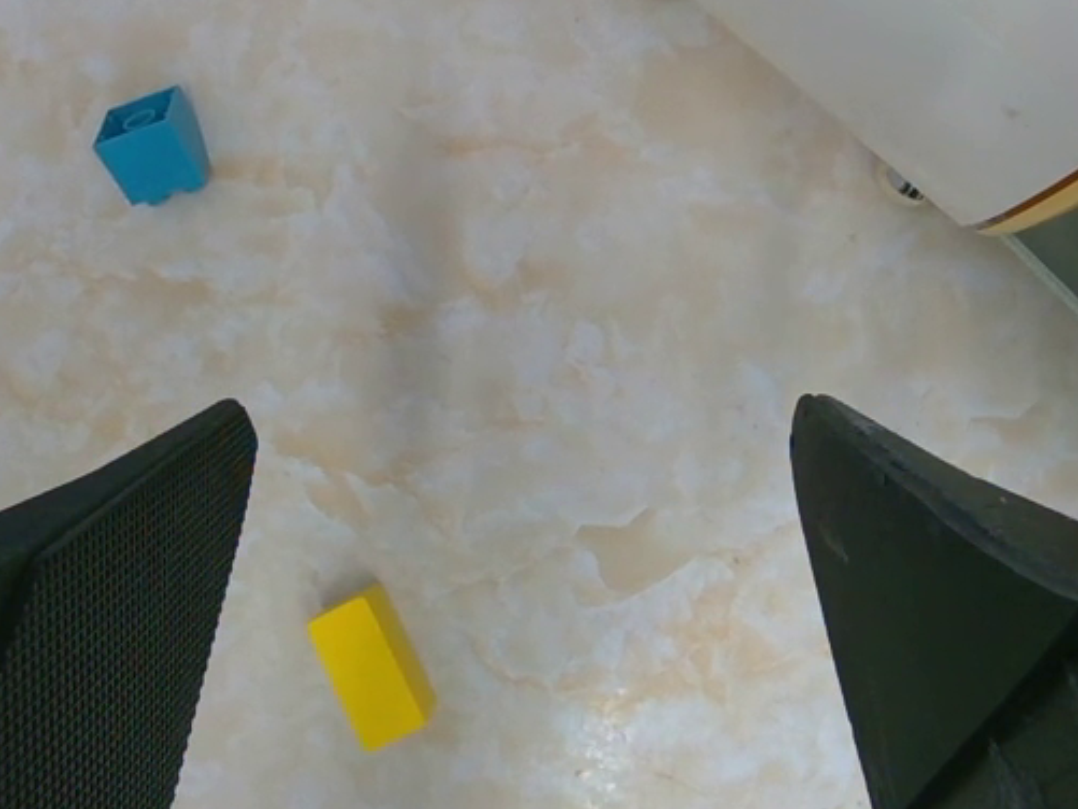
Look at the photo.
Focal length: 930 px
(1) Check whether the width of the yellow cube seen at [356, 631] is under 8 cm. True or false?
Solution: true
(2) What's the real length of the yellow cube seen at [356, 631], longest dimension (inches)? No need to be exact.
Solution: My estimate is 2 in.
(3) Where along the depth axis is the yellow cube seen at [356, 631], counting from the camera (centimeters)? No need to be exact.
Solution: 33 cm from the camera.
